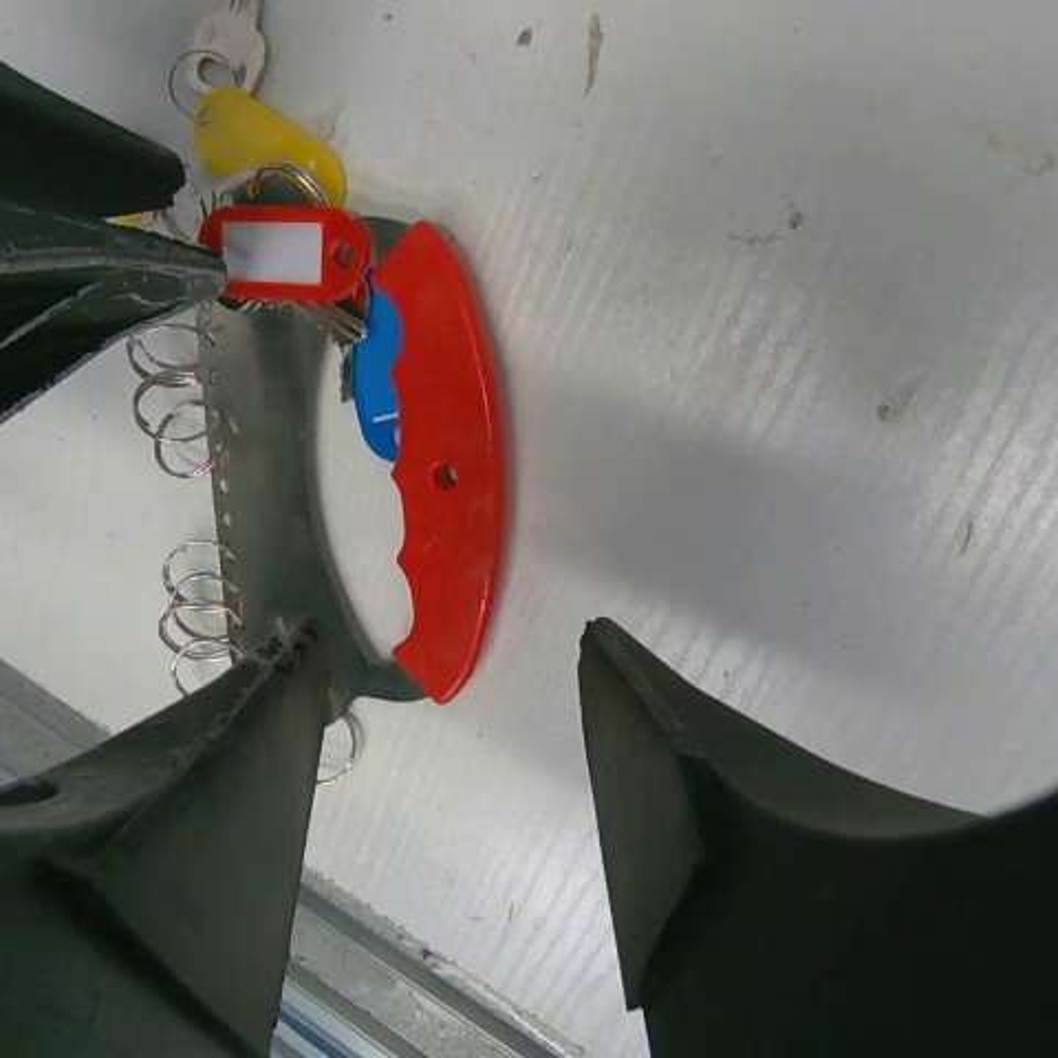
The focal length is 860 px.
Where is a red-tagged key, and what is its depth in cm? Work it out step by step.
Position in the image: (309, 254)
Edge pixels: (284, 300), (287, 207)
Size in the image = √((287 - 284)² + (300 - 207)²) = 93 px
Actual size ≈ 2.2 cm
Depth = focal length · actual size / size in the image = 860 · 2.2 / 93 = 20.3 cm
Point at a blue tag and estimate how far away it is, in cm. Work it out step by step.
Position in the image: (378, 402)
Edge pixels: (375, 452), (379, 291)
Size in the image = √((379 - 375)² + (452 - 291)²) = 161 px
Actual size ≈ 4.0 cm
Depth = focal length · actual size / size in the image = 860 · 4.0 / 161 = 21.4 cm
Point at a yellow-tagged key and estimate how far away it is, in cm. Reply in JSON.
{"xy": [241, 133], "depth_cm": 21.9}
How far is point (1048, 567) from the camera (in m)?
0.166
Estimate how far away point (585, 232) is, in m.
0.192
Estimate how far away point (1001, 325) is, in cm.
16.2
